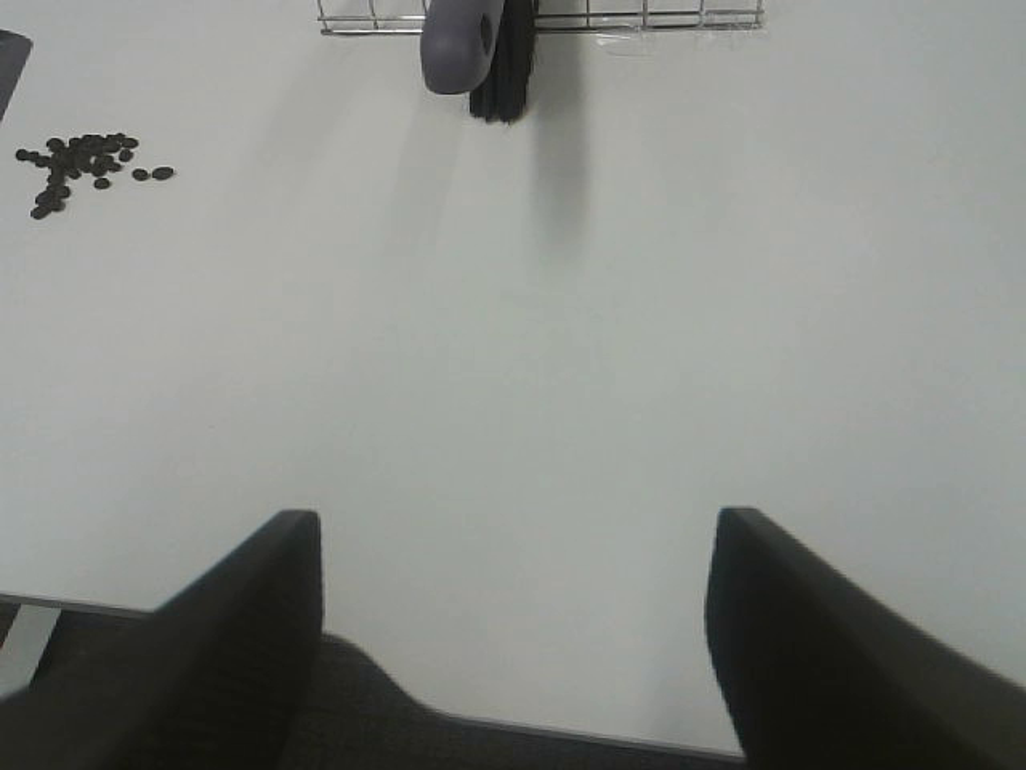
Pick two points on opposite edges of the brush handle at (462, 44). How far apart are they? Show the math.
Real size ≈ 3.3 cm
Edges: (421, 36), (492, 51)
Size in pixels = sqrt((492 - 421)^2 + (51 - 36)^2) = 73 px
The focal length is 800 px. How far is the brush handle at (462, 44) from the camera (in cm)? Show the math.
Depth = focal length * real size / size in pixels = 800 * 3.3 / 73 = 36.2 cm
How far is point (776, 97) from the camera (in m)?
0.49
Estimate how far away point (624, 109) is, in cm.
49.6
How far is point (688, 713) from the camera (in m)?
0.31
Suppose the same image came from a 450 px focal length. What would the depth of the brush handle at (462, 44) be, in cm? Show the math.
Depth = focal length * real size / size in pixels = 450 * 3.3 / 73 = 20.3 cm
